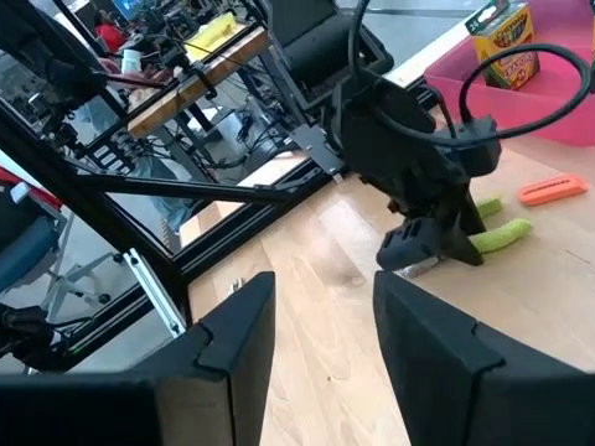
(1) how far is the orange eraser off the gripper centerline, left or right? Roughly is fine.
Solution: Right: 26 centimeters
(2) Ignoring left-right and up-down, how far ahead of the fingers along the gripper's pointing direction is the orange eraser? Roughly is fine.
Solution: 29 centimeters
